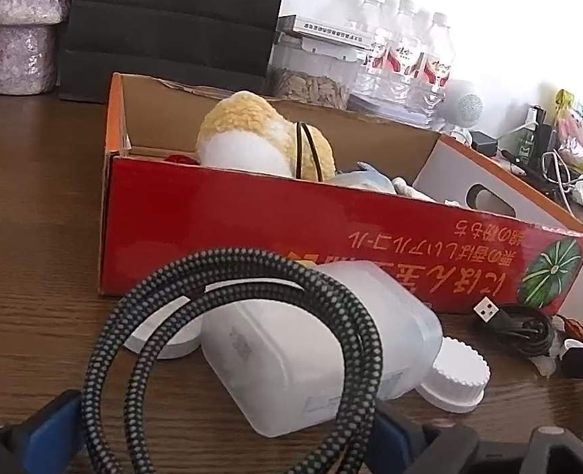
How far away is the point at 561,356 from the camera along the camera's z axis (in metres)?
0.288

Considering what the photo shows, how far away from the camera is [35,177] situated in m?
0.336

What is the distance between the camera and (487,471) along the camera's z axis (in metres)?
0.087

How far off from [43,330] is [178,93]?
0.268 m

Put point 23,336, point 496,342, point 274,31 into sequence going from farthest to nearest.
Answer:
point 274,31 → point 496,342 → point 23,336

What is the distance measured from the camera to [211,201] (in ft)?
0.712

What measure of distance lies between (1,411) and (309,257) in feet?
0.517

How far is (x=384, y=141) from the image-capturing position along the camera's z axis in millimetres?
491

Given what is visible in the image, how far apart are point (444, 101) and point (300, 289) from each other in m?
0.740

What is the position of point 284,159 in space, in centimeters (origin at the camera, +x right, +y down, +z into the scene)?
(-0.4, -4.8, 30.8)

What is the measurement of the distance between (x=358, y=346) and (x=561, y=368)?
0.736 ft

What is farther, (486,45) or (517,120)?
(517,120)

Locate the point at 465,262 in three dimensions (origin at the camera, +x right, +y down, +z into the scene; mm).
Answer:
(103, 13, 284)

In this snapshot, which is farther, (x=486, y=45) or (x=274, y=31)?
(x=486, y=45)

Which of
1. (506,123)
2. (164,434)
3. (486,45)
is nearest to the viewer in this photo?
(164,434)

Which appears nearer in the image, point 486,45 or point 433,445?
point 433,445

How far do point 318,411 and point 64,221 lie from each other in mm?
200

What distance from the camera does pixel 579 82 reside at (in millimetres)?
903

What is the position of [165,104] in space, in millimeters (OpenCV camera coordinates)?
(-105, -115, 409)

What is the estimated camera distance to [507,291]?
1.018 ft

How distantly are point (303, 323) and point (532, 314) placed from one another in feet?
0.616

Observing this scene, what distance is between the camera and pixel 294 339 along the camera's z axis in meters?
0.176

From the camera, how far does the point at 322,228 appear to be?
24.0cm
